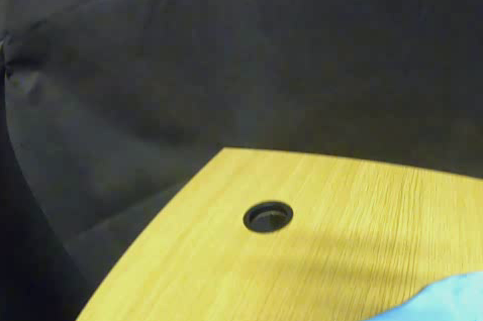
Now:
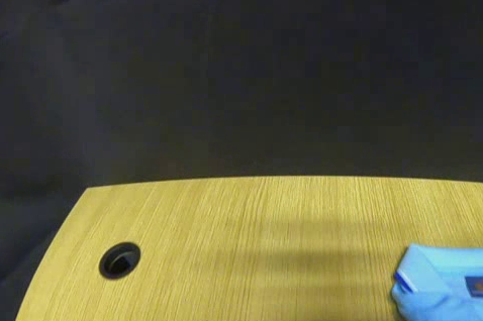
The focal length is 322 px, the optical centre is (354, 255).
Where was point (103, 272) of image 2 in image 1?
[247, 224]
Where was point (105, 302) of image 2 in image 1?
[248, 252]
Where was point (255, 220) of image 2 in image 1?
[415, 204]
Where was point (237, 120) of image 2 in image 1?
[425, 106]
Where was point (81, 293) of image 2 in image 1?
[218, 240]
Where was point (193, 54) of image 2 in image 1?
[402, 34]
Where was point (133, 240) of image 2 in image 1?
[284, 200]
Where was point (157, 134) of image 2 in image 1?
[337, 102]
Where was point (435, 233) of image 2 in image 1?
out of view
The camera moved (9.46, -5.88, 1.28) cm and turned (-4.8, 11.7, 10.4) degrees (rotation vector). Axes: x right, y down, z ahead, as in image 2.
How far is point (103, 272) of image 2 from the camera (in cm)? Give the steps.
Match in image 1: (247, 224)
Lens distortion: too large to triangulate
Depth by eye ≈ 29.5 cm
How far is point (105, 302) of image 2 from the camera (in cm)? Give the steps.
Match in image 1: (248, 252)
Lens distortion: too large to triangulate
Depth by eye ≈ 27.2 cm
